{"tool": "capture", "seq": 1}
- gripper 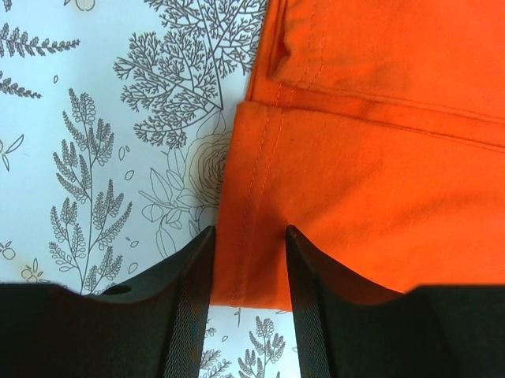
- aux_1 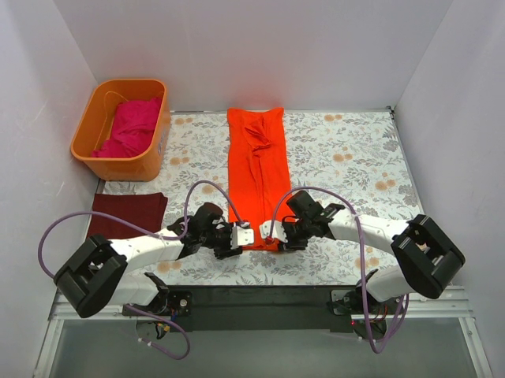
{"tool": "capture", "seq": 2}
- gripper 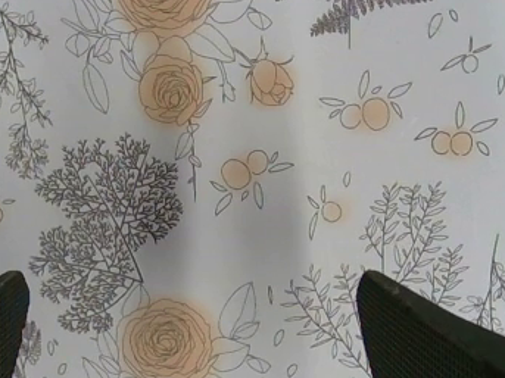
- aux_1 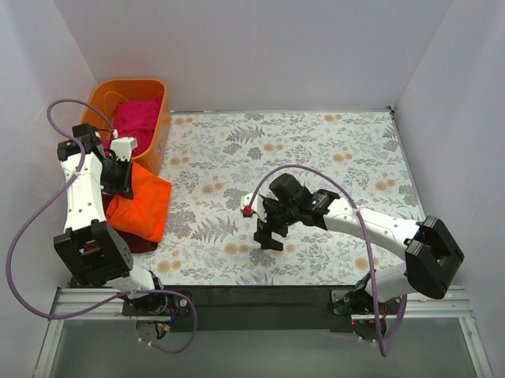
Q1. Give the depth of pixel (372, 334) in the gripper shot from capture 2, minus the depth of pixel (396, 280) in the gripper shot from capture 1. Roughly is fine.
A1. -1 inch.

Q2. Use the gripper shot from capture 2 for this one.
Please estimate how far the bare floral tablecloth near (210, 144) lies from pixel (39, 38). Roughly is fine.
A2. 3 inches.

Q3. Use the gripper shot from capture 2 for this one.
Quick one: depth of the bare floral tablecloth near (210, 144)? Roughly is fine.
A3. 9 inches.

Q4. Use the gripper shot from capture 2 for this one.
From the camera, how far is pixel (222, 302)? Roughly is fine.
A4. 10 inches.

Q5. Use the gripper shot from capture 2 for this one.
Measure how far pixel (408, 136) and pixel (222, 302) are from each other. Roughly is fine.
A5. 4 inches.

